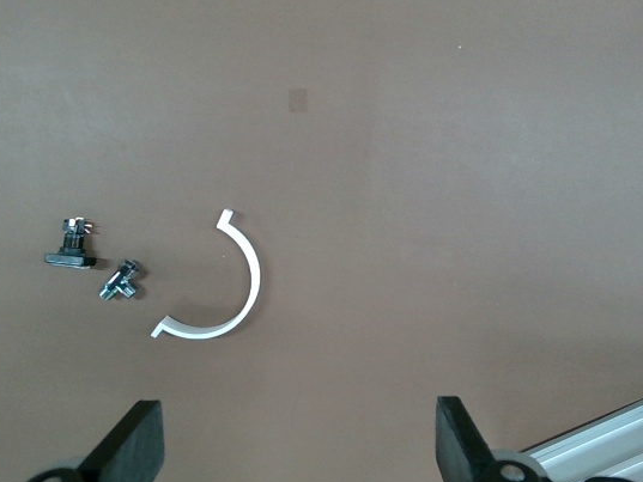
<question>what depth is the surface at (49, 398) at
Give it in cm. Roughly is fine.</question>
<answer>The camera is 65 cm from the surface at (49, 398).</answer>
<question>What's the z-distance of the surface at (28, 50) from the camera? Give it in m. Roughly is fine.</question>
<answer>0.59 m from the camera.</answer>
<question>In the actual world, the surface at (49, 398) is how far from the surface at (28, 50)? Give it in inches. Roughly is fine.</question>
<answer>I'd say 18 in.</answer>
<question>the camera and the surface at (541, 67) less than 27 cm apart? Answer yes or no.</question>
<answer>No.</answer>
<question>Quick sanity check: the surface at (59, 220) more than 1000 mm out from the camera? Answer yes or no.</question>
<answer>No.</answer>
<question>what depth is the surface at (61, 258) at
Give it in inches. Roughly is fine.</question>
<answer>Depth: 24 in.</answer>
